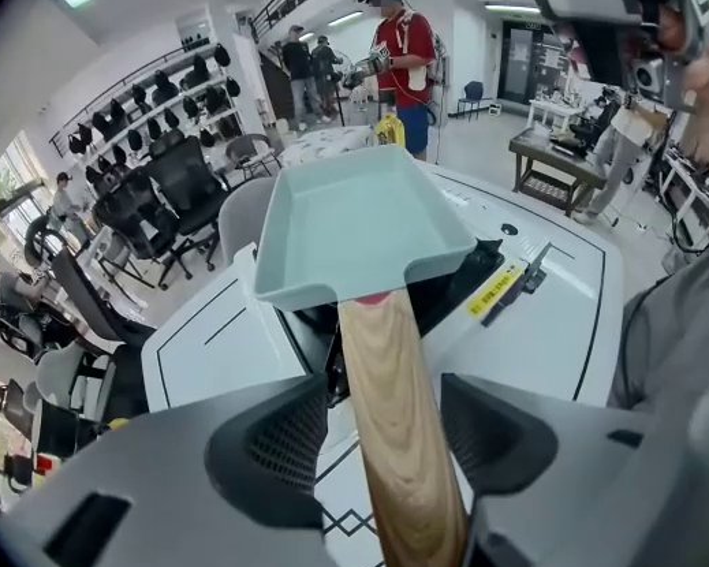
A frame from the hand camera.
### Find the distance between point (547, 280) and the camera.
Depth: 0.232 metres.

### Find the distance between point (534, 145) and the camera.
Depth: 0.799 metres.

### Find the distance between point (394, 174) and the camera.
Depth: 0.221 metres.

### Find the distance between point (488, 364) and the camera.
Depth: 0.196 metres.

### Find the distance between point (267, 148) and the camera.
Depth: 2.335 metres.

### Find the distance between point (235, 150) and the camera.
Depth: 2.125 metres.

